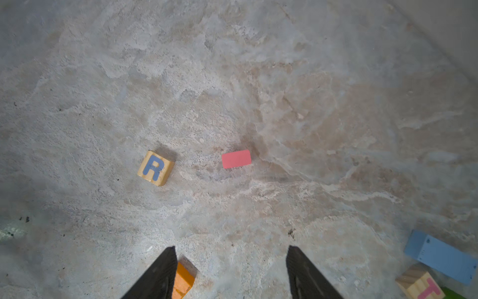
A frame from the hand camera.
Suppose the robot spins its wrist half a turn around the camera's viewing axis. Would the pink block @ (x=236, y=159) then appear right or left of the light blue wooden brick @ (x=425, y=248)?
right

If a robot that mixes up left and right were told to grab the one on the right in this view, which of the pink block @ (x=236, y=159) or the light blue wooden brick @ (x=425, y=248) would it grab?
the pink block

